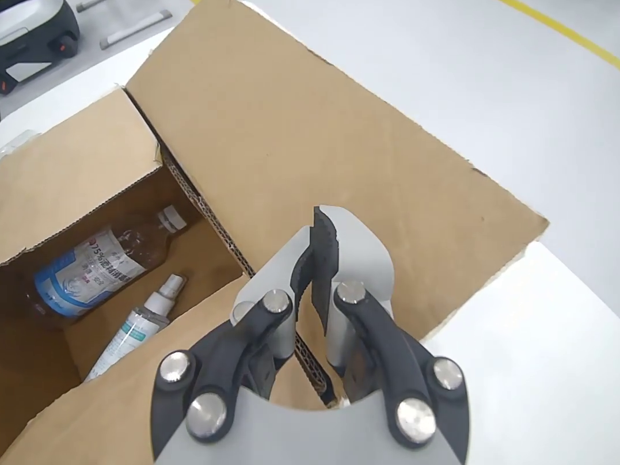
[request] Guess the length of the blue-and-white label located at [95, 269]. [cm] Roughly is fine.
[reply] 9 cm
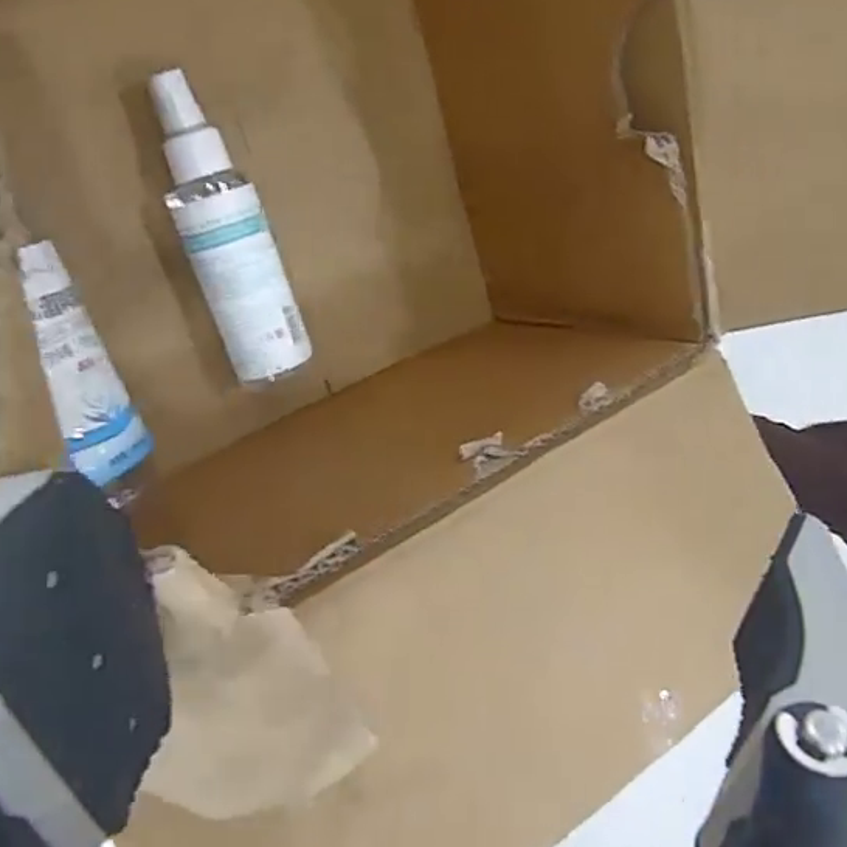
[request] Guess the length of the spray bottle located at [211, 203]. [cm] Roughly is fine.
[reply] 13 cm
